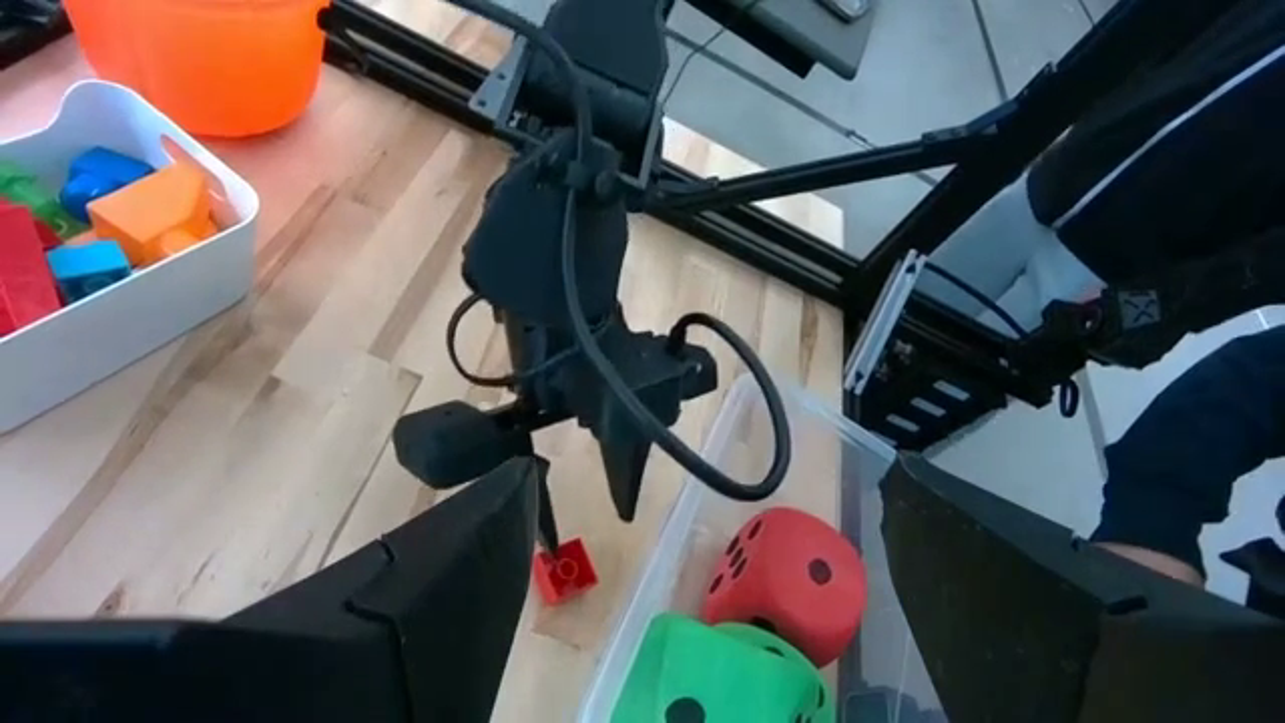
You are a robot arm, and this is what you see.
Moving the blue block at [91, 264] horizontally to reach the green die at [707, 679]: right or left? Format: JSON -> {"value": "right"}
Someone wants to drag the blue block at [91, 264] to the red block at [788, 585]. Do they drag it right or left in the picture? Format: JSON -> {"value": "right"}
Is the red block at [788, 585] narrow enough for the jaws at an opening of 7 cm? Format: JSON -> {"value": false}
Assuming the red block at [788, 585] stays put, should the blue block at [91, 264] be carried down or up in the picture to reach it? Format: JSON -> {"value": "down"}
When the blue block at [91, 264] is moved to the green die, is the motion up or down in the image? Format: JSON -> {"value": "down"}
